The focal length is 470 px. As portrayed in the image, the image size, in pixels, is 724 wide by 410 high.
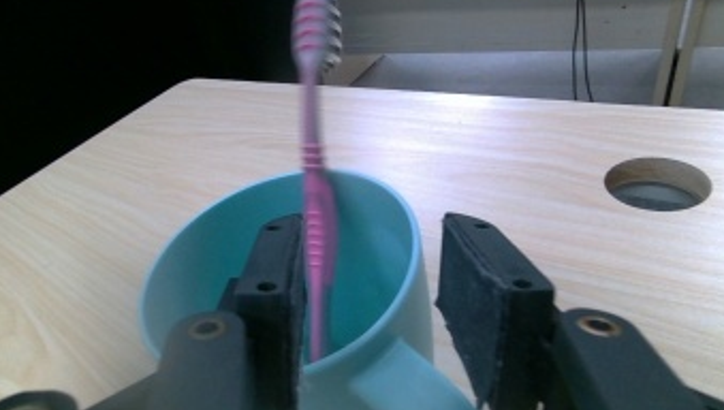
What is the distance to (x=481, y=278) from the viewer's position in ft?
0.269

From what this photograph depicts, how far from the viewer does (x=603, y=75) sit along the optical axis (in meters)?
1.605

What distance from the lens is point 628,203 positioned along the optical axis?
0.285 metres

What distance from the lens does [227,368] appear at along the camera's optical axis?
0.059 meters

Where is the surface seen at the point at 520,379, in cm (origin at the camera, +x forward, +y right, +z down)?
(7.8, 2.6, 2.9)

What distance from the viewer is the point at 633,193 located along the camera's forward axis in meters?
0.290

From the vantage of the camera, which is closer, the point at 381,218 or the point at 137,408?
the point at 137,408

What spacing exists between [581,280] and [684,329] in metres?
0.044

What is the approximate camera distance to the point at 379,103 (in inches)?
16.80

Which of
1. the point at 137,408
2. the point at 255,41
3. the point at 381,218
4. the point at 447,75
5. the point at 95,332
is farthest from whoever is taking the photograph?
the point at 447,75

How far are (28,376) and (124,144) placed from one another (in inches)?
11.86

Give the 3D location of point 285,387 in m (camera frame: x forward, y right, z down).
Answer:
(0.075, -0.013, 0.030)

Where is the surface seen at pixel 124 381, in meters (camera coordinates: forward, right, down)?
(0.239, -0.129, 0.095)

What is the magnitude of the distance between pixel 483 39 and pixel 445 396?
1466mm

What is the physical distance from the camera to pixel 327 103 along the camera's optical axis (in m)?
0.450

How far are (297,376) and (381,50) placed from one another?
1.655m

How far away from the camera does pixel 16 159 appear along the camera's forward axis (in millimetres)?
970

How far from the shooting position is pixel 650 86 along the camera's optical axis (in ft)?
4.899

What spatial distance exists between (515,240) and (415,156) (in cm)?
11.1

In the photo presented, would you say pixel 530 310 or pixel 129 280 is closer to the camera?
pixel 530 310

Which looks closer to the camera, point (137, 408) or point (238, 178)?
point (137, 408)

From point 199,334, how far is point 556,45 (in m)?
1.454

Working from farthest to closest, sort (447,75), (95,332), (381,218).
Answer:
1. (447,75)
2. (95,332)
3. (381,218)
